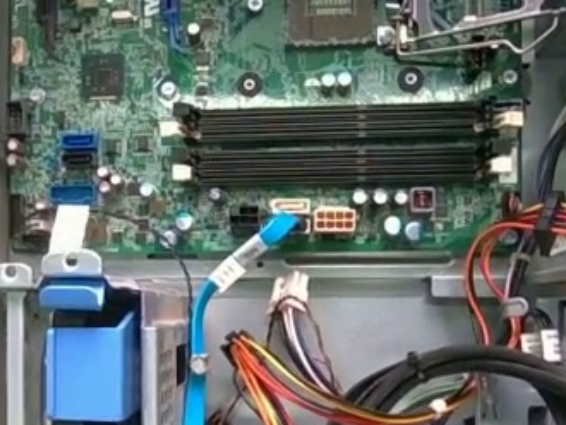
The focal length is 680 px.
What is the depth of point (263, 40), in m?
0.32
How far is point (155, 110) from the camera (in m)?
0.33
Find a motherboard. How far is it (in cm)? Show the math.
Pixel: (222, 69)
Edges: (11, 72), (522, 72)
Span in the image = 522 - 11 = 511 px
True span ~ 24.3 cm
Depth = focal length * true span / span in the image = 680 * 24.3 / 511 = 32.3 cm
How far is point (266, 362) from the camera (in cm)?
27.2
